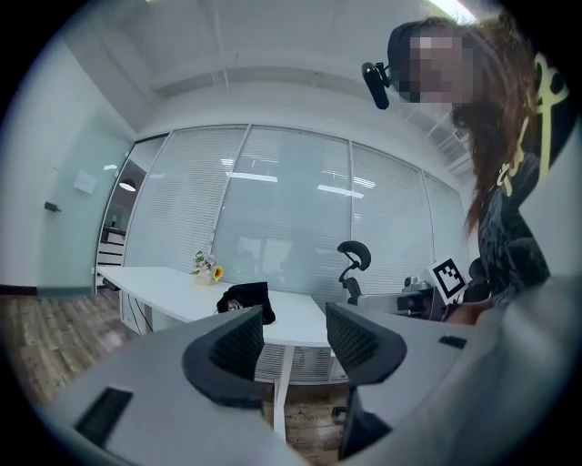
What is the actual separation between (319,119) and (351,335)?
1.879 m

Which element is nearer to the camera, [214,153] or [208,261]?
[208,261]

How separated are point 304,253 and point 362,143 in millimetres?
1381

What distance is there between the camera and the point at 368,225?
1084 mm

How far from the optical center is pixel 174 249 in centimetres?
92.4

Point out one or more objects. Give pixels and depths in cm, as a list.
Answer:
- black bag (245,296): 49.3 cm

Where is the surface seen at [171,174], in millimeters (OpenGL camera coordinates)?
(-1249, 613, -1063)

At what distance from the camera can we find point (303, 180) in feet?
3.715

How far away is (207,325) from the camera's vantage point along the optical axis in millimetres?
68

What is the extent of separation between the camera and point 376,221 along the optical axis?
3.602 feet

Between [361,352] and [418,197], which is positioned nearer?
[361,352]

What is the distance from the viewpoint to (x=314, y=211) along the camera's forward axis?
1.084 metres

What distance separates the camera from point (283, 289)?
3.146 ft

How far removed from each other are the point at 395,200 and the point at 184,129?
2.573 m

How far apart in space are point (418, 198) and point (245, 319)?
1902mm

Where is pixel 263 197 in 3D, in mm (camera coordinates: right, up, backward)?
(-245, 302, -1080)

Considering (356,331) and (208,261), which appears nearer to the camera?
(356,331)

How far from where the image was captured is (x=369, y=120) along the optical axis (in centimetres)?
139.1
